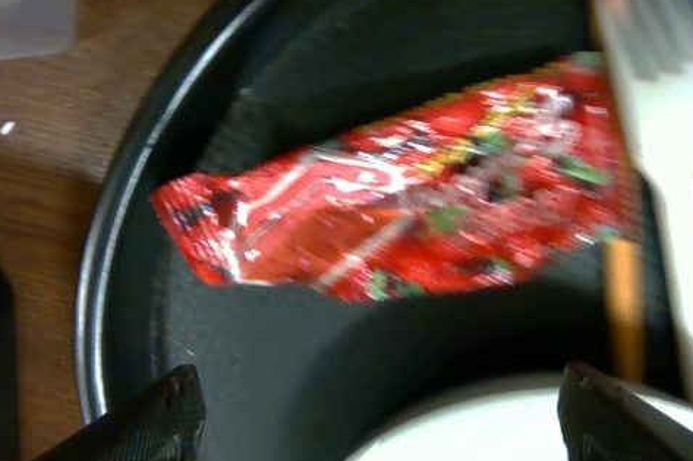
End effector frame, image vertical: up or down toward the white dish at pixel (482, 436)?
down

Tool tip moves 60 mm along its heading. Still short of the white dish at pixel (482, 436) afterwards? Write 1 for yes and 0 for no.
0

The gripper needs to line up with the white dish at pixel (482, 436); what side-to-side move does that take? Use millimetres. Leave out the unit. Positive means right.
34

